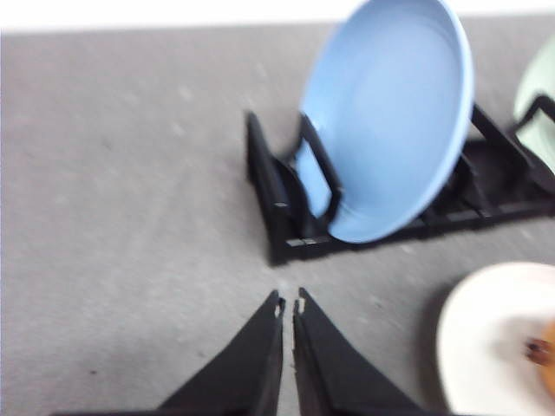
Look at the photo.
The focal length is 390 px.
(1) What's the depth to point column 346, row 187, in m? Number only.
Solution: 0.38
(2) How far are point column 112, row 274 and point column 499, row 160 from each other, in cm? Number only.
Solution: 41
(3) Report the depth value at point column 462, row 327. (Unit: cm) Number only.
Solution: 31
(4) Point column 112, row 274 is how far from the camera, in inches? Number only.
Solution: 13
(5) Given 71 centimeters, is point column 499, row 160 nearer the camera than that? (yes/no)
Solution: Yes
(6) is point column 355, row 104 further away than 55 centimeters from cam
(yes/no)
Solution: No
